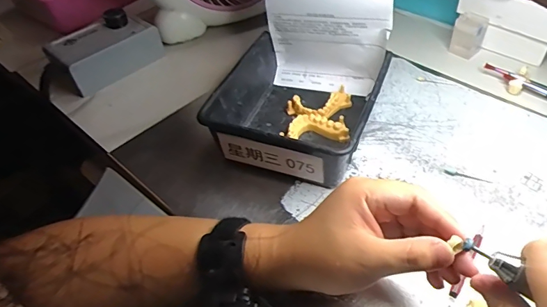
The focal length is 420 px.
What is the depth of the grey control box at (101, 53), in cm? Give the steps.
Edge pixels: (40, 91), (156, 27)
True size ≈ 18.1 cm
Apparent size = √((156 - 40)² + (91 - 27)²) = 132 px
Distance from the camera = focal length · true size / apparent size = 420 · 18.1 / 132 = 57.6 cm
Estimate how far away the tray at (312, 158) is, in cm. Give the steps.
Edge pixels: (206, 99), (358, 143)
True size ≈ 17.9 cm
Apparent size = √((358 - 206)² + (143 - 99)²) = 158 px
Distance from the camera = focal length · true size / apparent size = 420 · 17.9 / 158 = 47.6 cm
